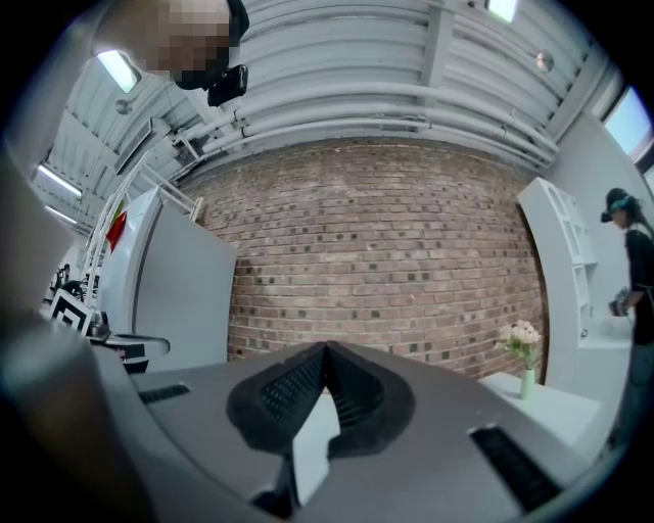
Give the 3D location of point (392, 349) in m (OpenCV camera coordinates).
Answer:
(0.308, 0.421, 0.647)

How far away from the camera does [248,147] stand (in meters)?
1.286

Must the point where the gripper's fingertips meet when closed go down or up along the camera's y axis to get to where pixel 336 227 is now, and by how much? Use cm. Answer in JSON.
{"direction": "up", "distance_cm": 25.1}

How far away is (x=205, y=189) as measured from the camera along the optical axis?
1.187 m

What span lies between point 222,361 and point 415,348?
3.191ft

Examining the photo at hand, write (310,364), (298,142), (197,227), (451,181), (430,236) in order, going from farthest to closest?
(298,142) > (451,181) > (430,236) > (197,227) > (310,364)

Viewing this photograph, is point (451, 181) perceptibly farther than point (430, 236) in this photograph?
Yes

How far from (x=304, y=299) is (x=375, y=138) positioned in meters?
1.405

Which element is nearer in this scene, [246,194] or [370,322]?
[370,322]

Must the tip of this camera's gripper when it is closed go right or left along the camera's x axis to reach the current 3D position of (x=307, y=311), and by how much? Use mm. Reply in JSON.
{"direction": "left", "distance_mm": 101}

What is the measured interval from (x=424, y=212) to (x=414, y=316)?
60.9 cm

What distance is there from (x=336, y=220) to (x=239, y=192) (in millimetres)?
845

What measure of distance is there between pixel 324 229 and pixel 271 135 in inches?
38.45

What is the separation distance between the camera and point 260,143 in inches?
50.19

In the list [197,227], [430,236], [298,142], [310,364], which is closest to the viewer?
[310,364]

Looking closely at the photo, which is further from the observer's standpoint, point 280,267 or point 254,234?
point 254,234

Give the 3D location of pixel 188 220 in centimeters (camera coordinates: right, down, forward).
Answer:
(-57.4, -17.1, 49.3)

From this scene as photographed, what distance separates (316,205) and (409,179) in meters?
0.669

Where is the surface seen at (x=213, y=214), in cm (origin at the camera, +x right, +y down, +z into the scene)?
(-94.1, -39.0, 105.8)

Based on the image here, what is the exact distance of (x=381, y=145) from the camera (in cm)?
105.3

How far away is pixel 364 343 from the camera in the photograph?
675mm

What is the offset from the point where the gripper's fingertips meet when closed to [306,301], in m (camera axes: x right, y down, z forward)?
(-0.108, 0.153, 0.665)

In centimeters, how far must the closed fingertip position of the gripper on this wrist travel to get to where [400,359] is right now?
5.7

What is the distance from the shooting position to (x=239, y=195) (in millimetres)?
1067

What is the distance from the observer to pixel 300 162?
1.082 metres

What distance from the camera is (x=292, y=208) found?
37.39 inches

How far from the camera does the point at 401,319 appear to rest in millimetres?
684
